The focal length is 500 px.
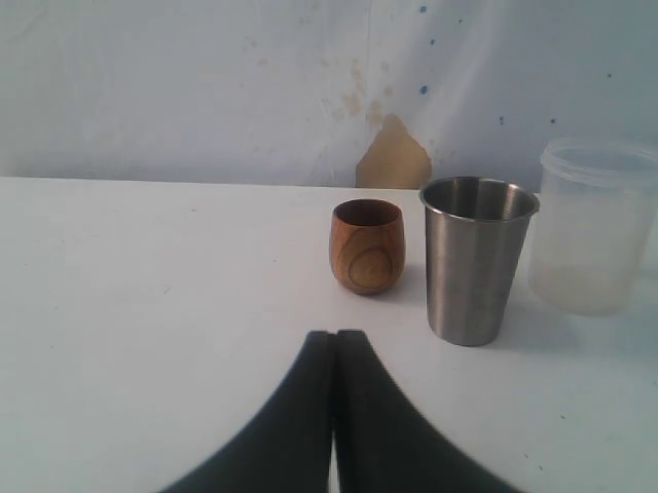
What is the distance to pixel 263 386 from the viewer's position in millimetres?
385

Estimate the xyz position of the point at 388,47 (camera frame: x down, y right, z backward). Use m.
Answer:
(-0.241, 0.082, -0.695)

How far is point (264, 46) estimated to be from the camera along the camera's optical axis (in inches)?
28.05

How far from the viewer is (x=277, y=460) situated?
0.066 m

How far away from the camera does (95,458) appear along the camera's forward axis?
32.9 cm

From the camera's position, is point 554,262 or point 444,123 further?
point 444,123

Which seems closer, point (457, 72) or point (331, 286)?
point (331, 286)

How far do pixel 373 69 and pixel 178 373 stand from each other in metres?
0.490

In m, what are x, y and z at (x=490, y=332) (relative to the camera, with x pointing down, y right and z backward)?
(0.090, 0.136, -0.423)

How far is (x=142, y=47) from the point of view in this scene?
73.4 centimetres

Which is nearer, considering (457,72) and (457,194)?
(457,194)

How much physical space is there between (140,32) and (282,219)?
0.342 meters

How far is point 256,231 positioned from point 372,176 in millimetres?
232

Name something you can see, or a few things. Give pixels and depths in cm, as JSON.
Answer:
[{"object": "frosted cup", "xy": [591, 226], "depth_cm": 42.8}, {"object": "wooden cup", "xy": [367, 245], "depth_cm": 45.9}]

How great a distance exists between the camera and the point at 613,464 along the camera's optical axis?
32.1cm

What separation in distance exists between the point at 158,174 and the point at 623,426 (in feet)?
2.315

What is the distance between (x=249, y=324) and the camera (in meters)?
0.457

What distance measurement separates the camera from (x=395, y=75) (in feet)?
2.331
